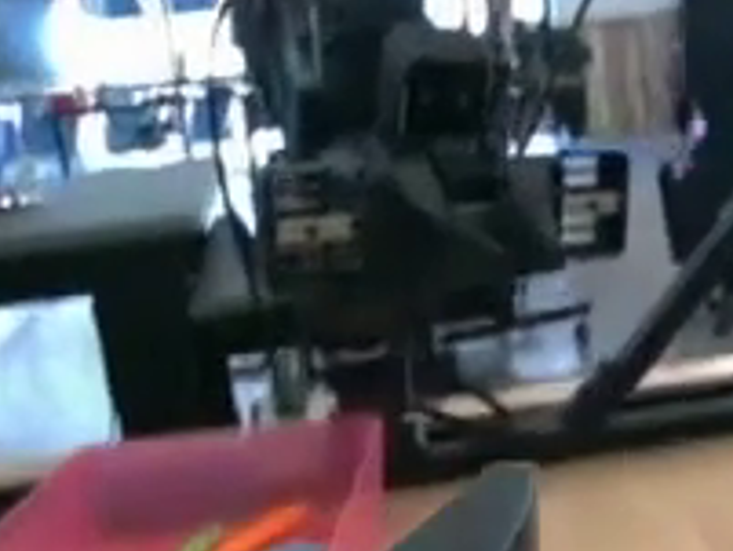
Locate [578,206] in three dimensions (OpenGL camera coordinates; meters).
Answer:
(0.106, 0.034, -0.579)

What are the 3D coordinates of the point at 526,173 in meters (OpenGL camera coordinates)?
(0.076, 0.048, -0.548)

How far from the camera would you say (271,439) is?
74.3cm

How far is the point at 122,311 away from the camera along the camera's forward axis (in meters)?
1.186

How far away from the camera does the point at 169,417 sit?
1.204 metres

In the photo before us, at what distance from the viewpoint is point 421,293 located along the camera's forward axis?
1.764ft

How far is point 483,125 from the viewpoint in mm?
570

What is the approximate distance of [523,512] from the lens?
93mm

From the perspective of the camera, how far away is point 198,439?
74.8cm

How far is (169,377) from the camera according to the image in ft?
3.927

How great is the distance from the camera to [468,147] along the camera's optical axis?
569mm
